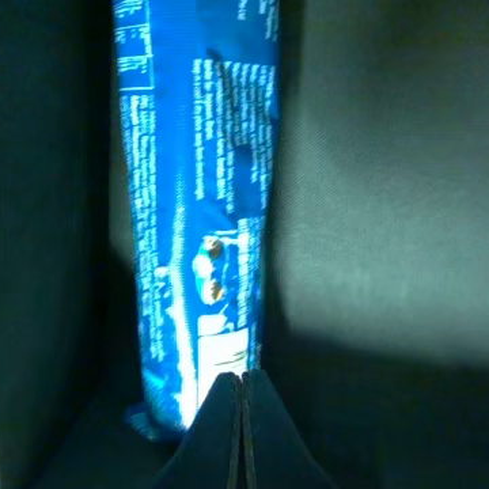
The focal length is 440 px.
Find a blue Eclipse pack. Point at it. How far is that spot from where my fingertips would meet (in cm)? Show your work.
Where the fingertips would meet: pixel (234, 404), depth ≈ 9.5 cm
Blue Eclipse pack: pixel (198, 45), depth ≈ 11.5 cm
Forward = object depth − fingertip depth = 11.5 − 9.5 = 2.0 cm
Right of the fingertips ≈ -0.9 cm
Down from the fingertips ≈ -8.6 cm
Distance = √(forward² + right² + down²) = √(2.0² + (-0.9)² + (-8.6)²) = 8.9 cm
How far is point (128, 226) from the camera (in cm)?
17.2
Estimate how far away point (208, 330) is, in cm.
13.6
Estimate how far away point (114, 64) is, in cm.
16.0
